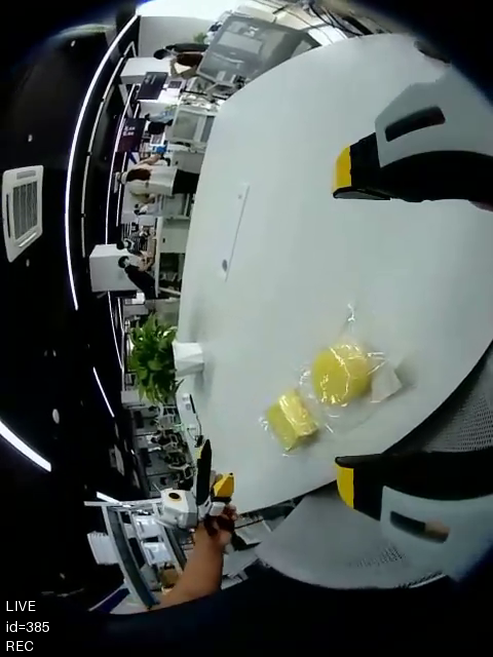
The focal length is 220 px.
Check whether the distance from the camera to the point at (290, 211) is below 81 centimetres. Yes
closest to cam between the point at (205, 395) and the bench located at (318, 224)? The bench located at (318, 224)
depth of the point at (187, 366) About 86.3 centimetres
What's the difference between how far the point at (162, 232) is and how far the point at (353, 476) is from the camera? About 267.0 centimetres
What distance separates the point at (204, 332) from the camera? About 85.5 centimetres
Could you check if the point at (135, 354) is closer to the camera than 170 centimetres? Yes
